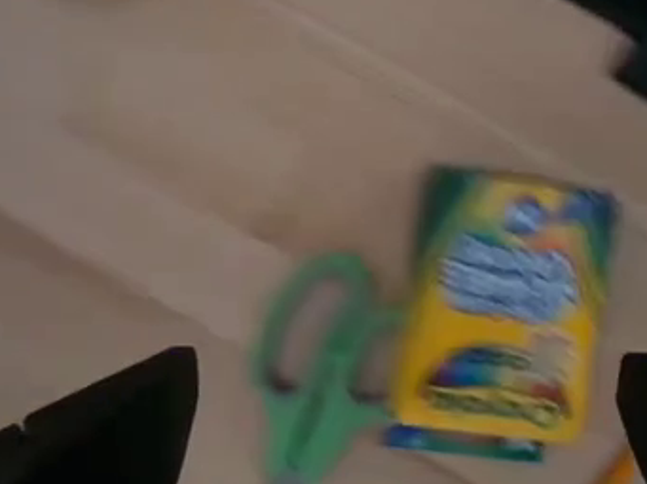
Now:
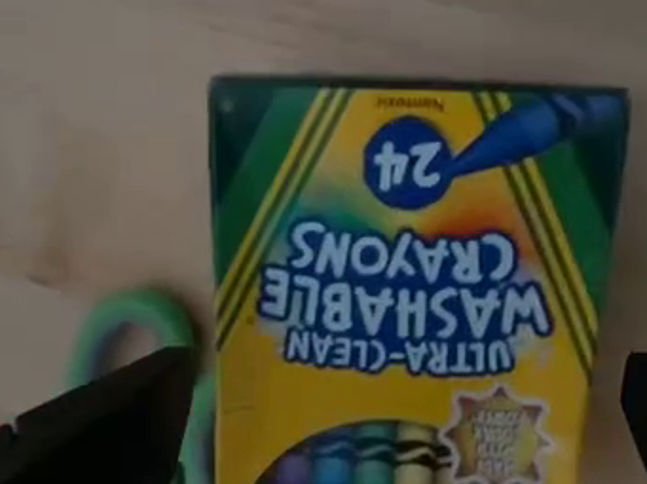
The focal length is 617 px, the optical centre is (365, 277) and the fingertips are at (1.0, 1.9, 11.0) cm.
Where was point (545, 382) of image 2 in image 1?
[575, 328]
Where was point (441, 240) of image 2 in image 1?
[534, 254]
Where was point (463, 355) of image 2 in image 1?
[538, 312]
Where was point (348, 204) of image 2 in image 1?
[491, 231]
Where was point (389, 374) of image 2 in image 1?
[501, 319]
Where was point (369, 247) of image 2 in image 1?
[499, 253]
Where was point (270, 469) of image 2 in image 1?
[430, 361]
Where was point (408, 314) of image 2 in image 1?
[514, 289]
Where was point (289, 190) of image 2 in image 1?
[463, 221]
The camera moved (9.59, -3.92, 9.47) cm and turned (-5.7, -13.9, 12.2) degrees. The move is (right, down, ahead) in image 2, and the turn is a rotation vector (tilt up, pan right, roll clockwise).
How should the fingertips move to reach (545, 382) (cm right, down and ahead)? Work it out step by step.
In image 1: (575, 328)
Lens distortion: small
Corrected for the turn = (575, 328) rotated by (5.7, 13.9, -12.2) degrees = (760, 201)
Disparity in x = 760 - 545 = 215 px
Pixels from centre = 760 - 365 = 395 px
Depth = (focal length * move right - pixels from centre * move ahead) / disparity = (617 * 9.59 - 395 * 9.47) / 215 = (5917.03 - 3740.65) / 215 = 2176.38 / 215 = 10.1 cm
Right of the camera = (x - centre x) * depth / focal length = (545 - 365) * 10.1 / 617 = 2.9 cm
Down from the camera = (y - centre y) * depth / focal length = (382 - 277) * 10.1 / 617 = 1.7 cm
From the fingertips = (right, down, depth) - fingertips = (2.9, 1.7, 10.1) - (1.0, 1.9, 11.0) = (1.9, -0.2, -0.9) cm
Between the fingers? yes
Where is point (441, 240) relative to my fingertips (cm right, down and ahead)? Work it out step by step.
In image 1: (534, 254)
Lens distortion: small
Corrected for the turn = (534, 254) rotated by (5.7, 13.9, -12.2) degrees = (695, 130)
Disparity in x = 695 - 441 = 254 px
Pixels from centre = 695 - 365 = 330 px
Depth = (focal length * move right - pixels from centre * move ahead) / disparity = (617 * 9.59 - 330 * 9.47) / 254 = (5917.03 - 3125.1) / 254 = 2791.93 / 254 = 11.0 cm
Right of the camera = (x - centre x) * depth / focal length = (441 - 365) * 11.0 / 617 = 1.4 cm
Down from the camera = (y - centre y) * depth / focal length = (240 - 277) * 11.0 / 617 = -0.7 cm
From the fingertips = (right, down, depth) - fingertips = (1.4, -0.7, 11.0) - (1.0, 1.9, 11.0) = (0.4, -2.6, 0.0) cm
Between the fingers? no
